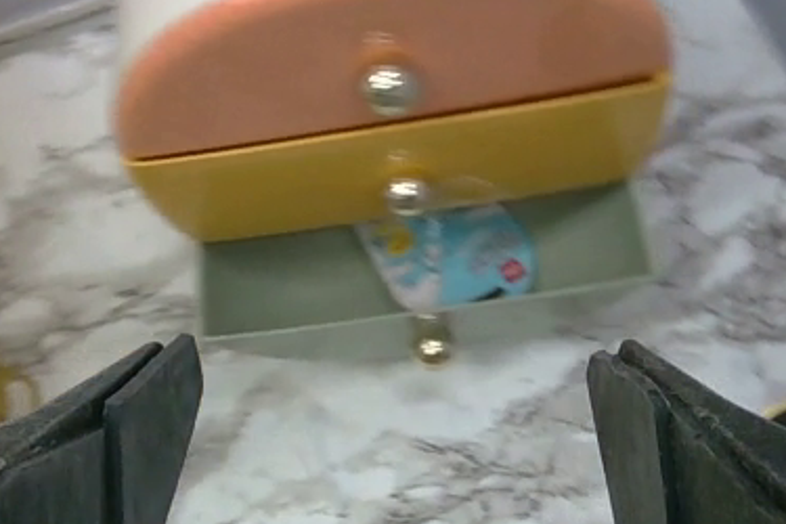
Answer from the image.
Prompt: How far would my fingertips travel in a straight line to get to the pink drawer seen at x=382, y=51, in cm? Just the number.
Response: 16.0

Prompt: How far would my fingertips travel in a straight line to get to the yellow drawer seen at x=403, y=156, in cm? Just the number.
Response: 20.2

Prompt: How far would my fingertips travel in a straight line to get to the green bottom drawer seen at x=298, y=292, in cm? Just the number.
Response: 30.0

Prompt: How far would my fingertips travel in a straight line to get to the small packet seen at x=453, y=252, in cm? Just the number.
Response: 29.7

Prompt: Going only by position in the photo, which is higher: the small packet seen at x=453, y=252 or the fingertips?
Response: the small packet seen at x=453, y=252

